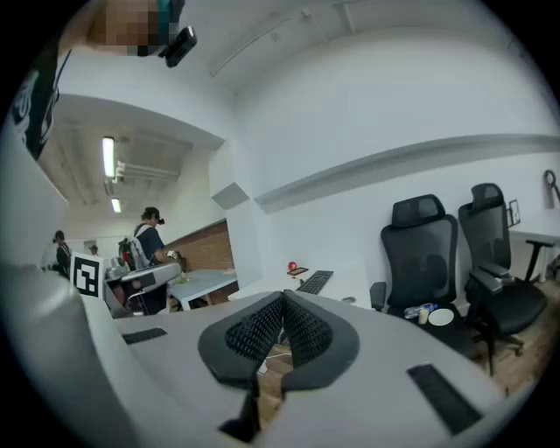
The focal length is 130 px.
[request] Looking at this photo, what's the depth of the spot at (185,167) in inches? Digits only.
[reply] 86.2
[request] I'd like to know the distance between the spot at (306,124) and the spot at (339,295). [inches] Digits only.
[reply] 49.3
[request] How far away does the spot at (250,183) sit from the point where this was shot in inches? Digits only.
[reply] 49.4
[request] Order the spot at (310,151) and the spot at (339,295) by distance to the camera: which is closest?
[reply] spot at (339,295)
